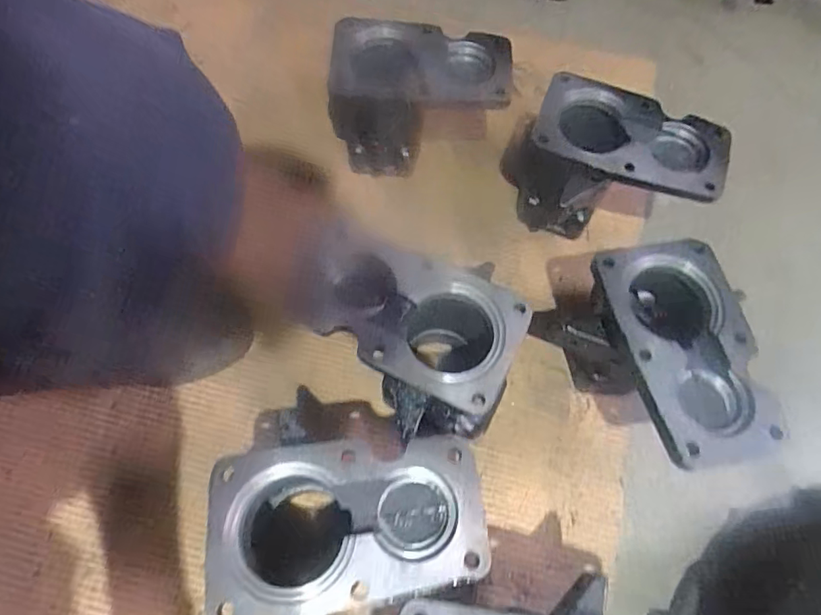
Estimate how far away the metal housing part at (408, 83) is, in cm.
60.0
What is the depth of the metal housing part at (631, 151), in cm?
57.3
